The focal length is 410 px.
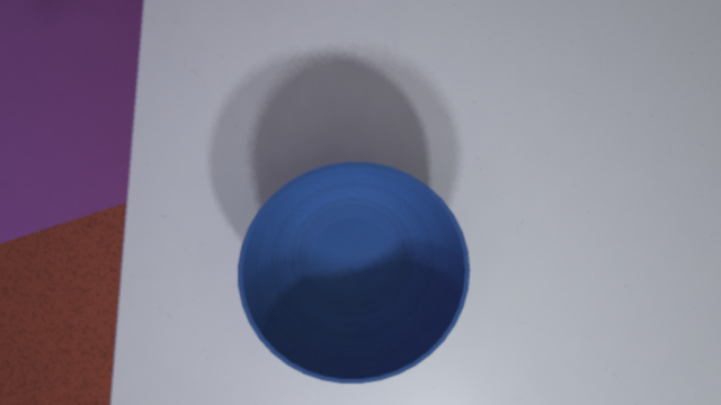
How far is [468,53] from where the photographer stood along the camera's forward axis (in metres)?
0.27

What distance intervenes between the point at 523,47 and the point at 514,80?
0.071ft

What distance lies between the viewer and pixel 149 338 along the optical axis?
28.9cm

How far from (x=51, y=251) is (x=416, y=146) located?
1.19 m

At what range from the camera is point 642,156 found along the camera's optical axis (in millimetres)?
288

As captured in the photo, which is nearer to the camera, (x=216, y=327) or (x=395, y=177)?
(x=395, y=177)

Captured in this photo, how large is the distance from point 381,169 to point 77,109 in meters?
0.78

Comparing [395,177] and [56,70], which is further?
[56,70]

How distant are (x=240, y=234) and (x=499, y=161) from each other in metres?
0.19

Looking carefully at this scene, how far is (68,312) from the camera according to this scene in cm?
111.2

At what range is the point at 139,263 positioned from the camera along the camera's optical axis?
27.9 cm

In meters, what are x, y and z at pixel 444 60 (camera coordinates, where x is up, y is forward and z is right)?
(0.094, 0.269, 0.056)

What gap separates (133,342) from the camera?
0.29 m

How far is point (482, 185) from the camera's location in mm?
284

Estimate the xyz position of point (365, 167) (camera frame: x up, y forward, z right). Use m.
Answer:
(0.020, 0.230, 0.003)

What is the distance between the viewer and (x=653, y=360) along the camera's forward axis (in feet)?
1.03

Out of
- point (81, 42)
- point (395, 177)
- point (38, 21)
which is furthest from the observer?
point (81, 42)
